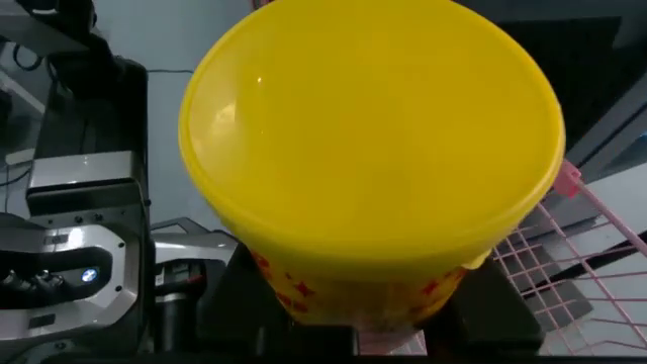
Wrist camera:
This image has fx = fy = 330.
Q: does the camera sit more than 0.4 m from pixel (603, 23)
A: Nope
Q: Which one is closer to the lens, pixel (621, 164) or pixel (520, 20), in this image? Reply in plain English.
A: Pixel (520, 20) is closer to the camera.
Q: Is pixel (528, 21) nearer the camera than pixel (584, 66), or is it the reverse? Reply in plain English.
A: Pixel (528, 21) is nearer the lens.
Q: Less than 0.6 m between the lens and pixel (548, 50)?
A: Yep
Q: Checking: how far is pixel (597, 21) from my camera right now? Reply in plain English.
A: Roughly 0.252 m from the viewpoint.
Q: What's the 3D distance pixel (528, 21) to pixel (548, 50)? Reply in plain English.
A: Around 0.048 m.
